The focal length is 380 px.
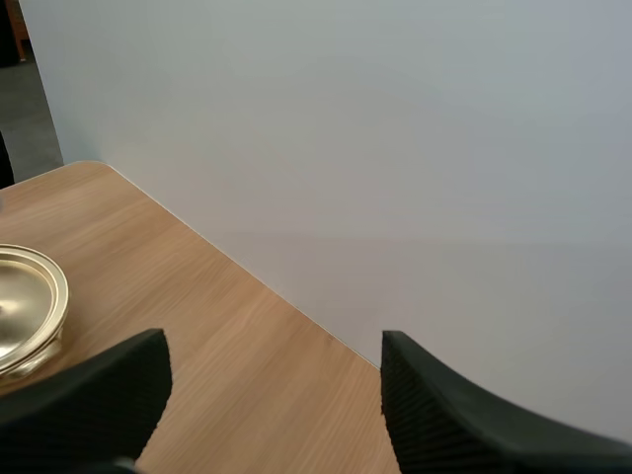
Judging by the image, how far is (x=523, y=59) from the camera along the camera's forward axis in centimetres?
29.0

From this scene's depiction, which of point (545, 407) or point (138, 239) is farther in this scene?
point (138, 239)

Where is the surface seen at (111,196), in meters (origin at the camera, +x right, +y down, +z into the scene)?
(-0.364, -0.079, 0.668)

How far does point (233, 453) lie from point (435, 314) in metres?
0.300

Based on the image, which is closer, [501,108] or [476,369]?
[501,108]

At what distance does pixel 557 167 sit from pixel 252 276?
0.467m

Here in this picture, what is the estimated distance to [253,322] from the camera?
0.587 metres

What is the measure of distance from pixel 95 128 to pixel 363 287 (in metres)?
0.546

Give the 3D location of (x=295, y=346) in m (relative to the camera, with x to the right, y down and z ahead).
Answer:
(-0.034, 0.161, 0.583)

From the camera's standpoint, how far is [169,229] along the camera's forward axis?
2.154ft

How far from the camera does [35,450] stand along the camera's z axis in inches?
2.55

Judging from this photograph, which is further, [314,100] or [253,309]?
[253,309]

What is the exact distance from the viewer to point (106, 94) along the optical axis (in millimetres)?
595

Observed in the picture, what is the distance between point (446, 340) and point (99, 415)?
46.7 centimetres

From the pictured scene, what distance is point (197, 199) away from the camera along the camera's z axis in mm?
617

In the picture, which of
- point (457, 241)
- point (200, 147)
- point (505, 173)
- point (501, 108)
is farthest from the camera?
point (200, 147)

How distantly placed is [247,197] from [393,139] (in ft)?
0.805

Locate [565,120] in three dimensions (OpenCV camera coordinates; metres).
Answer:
(0.193, -0.094, 0.296)

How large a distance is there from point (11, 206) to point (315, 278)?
1.606ft

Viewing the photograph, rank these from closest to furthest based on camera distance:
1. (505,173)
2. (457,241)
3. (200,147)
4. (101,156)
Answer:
(505,173)
(457,241)
(200,147)
(101,156)

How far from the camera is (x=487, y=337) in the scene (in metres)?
0.450

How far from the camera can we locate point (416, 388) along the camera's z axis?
0.085 m

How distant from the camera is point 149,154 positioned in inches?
24.41
